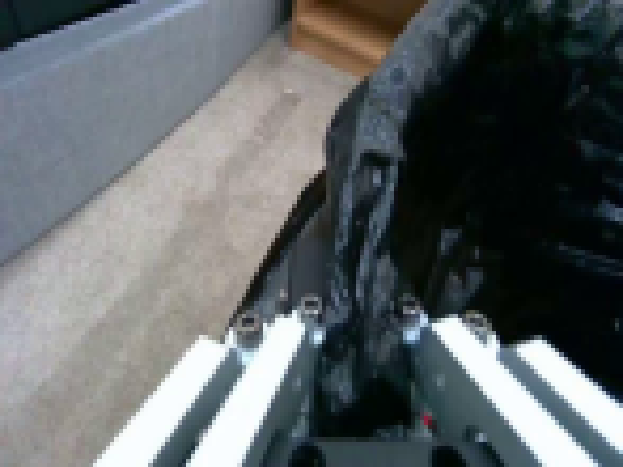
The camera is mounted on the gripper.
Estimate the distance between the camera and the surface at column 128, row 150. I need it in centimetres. 53.9
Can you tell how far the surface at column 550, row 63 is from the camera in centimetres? 15.2
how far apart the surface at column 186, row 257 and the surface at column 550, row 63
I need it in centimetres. 46.4
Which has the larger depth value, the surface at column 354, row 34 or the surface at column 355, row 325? surface at column 354, row 34
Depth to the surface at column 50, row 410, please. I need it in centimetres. 34.8
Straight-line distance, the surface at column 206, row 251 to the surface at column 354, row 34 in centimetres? 71.2
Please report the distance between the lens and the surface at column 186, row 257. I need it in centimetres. 48.8
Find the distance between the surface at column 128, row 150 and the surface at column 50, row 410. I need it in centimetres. 31.7
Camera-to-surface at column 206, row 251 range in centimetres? 50.2
